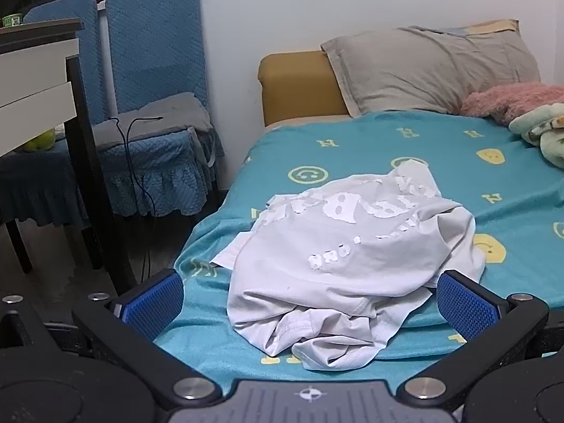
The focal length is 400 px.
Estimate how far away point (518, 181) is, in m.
0.668
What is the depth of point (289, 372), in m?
0.326
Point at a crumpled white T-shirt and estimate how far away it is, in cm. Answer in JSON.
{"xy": [350, 260], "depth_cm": 38.0}
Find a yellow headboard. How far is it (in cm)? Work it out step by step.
Location: (297, 85)
Endpoints: (261, 91), (336, 81)
Apparent size = sqrt((336 - 261)^2 + (91 - 81)^2) = 76 px
True size ≈ 23.7 cm
Distance from the camera = focal length * true size / apparent size = 400 * 23.7 / 76 = 124.7 cm
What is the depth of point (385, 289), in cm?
36.2
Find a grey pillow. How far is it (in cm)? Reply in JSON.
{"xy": [435, 69], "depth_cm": 108.3}
